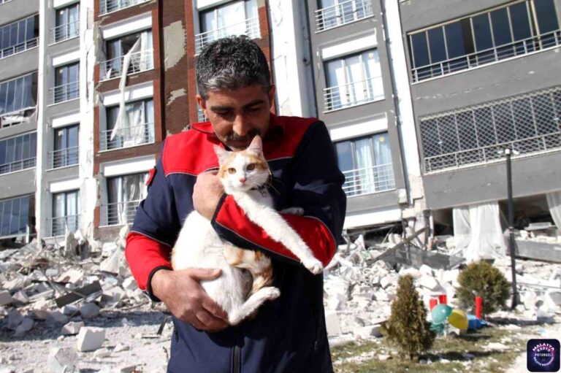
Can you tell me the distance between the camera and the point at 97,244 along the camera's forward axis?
22.0m

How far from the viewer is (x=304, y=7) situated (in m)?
21.0

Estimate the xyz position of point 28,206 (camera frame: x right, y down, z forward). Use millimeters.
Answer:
(-14641, 1148, 25469)

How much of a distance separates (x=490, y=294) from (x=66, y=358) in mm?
8801

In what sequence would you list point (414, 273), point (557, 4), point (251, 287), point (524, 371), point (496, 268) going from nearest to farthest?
1. point (251, 287)
2. point (524, 371)
3. point (496, 268)
4. point (414, 273)
5. point (557, 4)

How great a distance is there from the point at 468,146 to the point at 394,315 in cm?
1173

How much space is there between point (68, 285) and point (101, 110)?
1426cm

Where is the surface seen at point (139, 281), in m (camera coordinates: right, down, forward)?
(-0.67, 0.45, 2.06)

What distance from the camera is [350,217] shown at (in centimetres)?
1888

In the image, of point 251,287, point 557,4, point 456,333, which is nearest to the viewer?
point 251,287

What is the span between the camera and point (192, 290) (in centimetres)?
185

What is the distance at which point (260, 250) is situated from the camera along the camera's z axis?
6.09ft

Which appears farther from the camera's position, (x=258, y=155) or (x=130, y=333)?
(x=130, y=333)

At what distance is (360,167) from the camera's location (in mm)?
19219

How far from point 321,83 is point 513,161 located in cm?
877

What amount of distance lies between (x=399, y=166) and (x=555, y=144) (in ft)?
18.4

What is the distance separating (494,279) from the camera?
1018 centimetres

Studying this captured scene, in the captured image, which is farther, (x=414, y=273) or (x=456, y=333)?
(x=414, y=273)

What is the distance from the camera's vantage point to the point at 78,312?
10523 mm

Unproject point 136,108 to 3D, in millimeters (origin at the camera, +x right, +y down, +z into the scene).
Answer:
(-7865, -4282, 23984)

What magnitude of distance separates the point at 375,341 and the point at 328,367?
714 cm

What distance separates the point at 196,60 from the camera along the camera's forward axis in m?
2.13

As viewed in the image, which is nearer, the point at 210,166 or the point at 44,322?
the point at 210,166
